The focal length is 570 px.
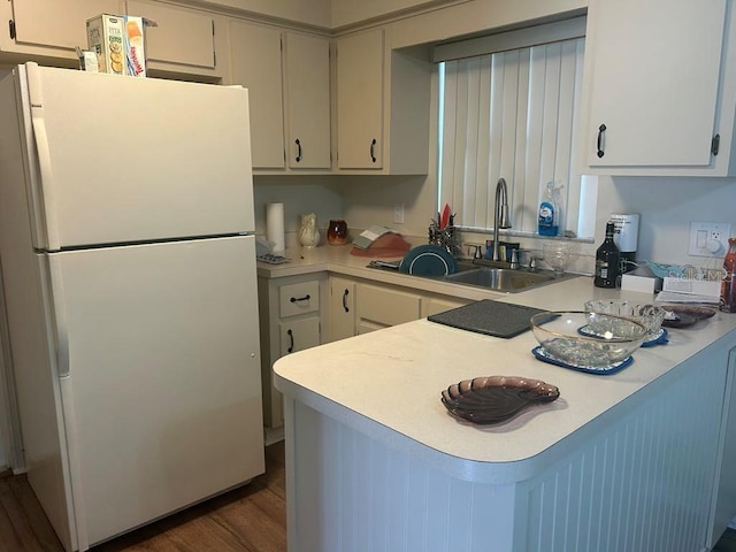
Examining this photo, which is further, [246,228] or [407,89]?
[407,89]

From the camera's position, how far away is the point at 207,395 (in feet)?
7.15

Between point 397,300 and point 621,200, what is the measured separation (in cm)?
103

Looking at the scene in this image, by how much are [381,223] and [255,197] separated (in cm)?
75

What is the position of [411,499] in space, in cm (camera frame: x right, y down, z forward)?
(8, 44, 111)

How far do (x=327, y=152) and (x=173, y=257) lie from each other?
143 cm

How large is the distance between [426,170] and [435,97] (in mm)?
390

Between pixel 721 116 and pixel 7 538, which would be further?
pixel 7 538

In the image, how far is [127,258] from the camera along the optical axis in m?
1.89

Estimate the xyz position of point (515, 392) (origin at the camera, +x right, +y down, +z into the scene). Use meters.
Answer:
(0.29, 0.23, 1.13)

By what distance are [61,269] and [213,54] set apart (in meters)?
1.39

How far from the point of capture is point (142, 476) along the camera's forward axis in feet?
6.70

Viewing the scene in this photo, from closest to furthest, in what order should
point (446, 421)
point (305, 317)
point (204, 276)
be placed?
point (446, 421)
point (204, 276)
point (305, 317)

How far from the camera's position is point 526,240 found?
272 centimetres

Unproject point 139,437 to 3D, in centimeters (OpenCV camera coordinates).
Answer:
(-81, 57, 201)

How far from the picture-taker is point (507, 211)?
8.84 feet

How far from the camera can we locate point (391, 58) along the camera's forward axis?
9.44 feet

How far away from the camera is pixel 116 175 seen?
72.1 inches

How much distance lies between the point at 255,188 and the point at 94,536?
6.31 ft

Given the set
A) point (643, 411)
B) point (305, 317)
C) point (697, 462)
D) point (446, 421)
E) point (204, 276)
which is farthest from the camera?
point (305, 317)

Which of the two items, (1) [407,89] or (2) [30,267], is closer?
(2) [30,267]

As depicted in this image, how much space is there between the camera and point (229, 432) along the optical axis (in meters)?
2.27

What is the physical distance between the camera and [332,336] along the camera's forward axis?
2.97 metres
